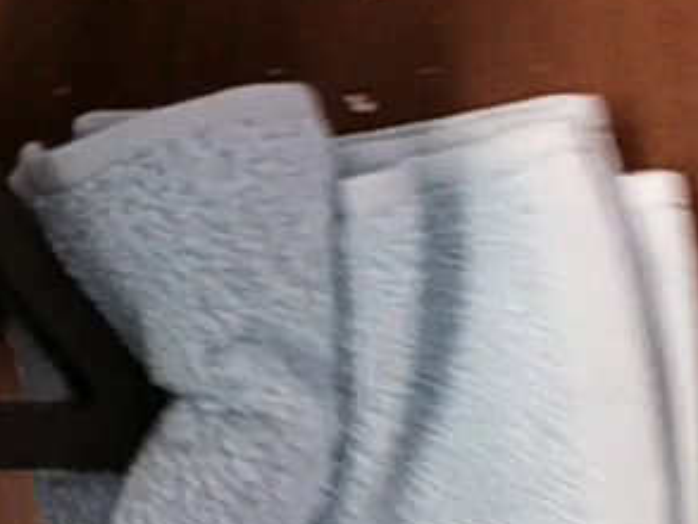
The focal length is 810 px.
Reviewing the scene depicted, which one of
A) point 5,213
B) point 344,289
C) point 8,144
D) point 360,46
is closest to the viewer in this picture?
point 5,213

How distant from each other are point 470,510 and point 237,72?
0.10 m

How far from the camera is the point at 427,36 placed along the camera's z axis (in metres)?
0.16

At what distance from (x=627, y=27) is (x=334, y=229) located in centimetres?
7.1

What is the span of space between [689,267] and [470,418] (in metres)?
0.05

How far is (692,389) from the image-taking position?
0.438ft

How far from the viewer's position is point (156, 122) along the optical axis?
0.13 metres

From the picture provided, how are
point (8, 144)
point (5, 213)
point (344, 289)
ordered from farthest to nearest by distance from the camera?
point (8, 144), point (344, 289), point (5, 213)

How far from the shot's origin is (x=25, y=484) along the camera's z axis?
0.18 metres

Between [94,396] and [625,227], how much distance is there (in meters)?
0.10

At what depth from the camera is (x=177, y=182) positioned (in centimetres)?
12.7

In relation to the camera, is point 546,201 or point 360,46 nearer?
point 546,201

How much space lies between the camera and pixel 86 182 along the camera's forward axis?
0.12 metres

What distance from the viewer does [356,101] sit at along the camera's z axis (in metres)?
0.16

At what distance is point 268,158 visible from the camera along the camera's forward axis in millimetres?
131

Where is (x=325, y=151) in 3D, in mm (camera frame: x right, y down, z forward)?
(-4, -18, 133)

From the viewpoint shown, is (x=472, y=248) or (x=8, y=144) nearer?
(x=472, y=248)

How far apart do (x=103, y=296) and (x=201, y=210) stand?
2.1 centimetres

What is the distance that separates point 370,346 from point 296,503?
2.9 centimetres

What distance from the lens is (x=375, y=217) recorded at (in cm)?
13.8

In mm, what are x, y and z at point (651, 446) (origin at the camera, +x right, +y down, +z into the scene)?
(53, 31, 132)

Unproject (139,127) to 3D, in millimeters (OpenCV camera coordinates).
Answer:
(-34, -23, 129)

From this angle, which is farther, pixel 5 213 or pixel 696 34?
pixel 696 34
